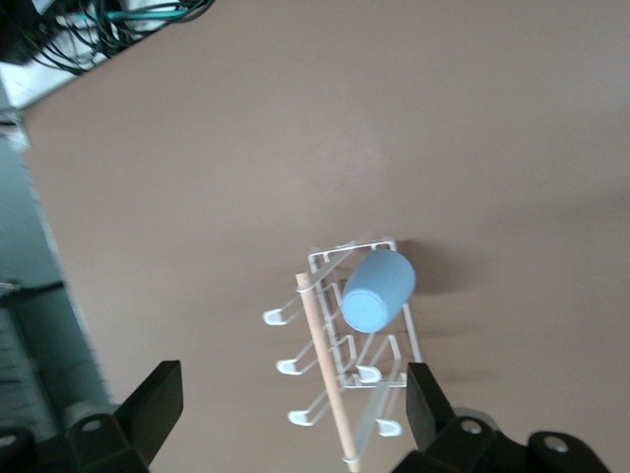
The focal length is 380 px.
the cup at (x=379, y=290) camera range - 40.7 centimeters
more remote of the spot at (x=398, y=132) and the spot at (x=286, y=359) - The spot at (x=286, y=359)
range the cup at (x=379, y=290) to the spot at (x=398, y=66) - 29.3 centimeters
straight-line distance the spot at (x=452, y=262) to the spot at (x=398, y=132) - 19.1 centimeters
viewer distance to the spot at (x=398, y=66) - 49.1 centimeters
